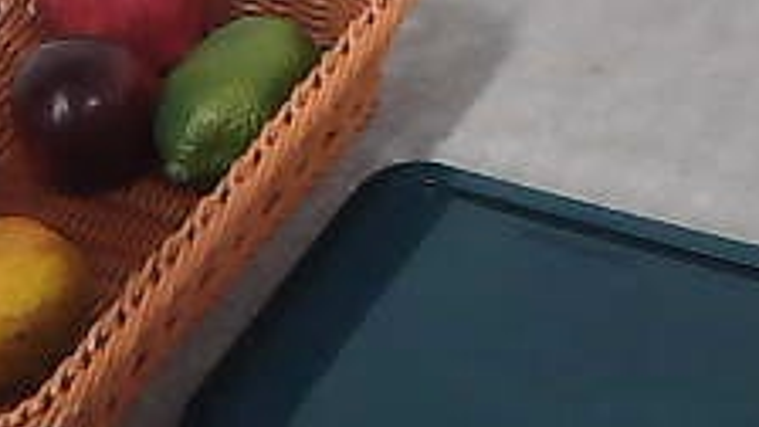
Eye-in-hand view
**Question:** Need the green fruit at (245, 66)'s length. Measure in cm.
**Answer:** 7.5 cm

